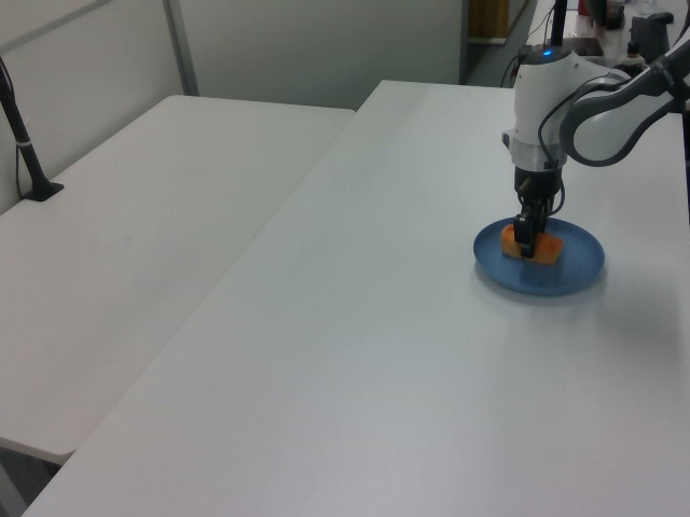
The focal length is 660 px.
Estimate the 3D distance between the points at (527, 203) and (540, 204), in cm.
3.4
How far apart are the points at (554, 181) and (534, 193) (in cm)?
3.7
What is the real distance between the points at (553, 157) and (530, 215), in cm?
12.0
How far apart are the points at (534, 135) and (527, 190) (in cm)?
10.2
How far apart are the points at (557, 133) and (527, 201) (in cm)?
13.0
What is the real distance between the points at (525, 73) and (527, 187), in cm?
19.2
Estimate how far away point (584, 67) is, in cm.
96.4
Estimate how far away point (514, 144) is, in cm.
106.1
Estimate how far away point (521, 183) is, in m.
1.090
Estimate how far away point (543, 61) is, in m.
0.961
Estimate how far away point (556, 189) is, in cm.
108.6
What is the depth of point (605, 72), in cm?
96.6
